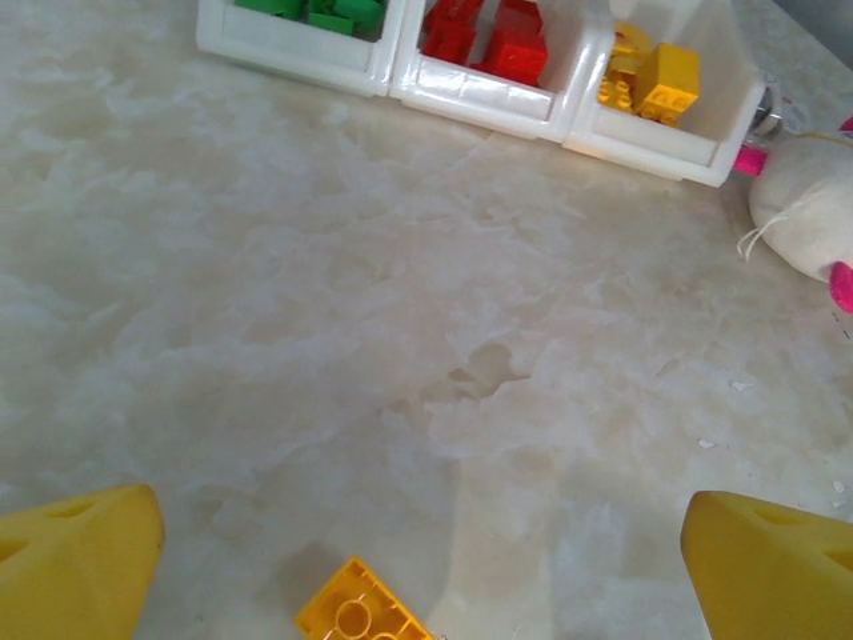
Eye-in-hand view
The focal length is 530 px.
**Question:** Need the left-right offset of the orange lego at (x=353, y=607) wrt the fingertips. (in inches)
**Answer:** Best guess: 1.0 in left.

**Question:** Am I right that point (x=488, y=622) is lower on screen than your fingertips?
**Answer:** Yes.

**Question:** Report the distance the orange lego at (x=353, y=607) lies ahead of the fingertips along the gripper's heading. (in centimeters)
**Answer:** Estimated 5.8 cm.

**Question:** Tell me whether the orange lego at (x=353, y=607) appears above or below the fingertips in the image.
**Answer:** The orange lego at (x=353, y=607) appears below the fingertips in the image.

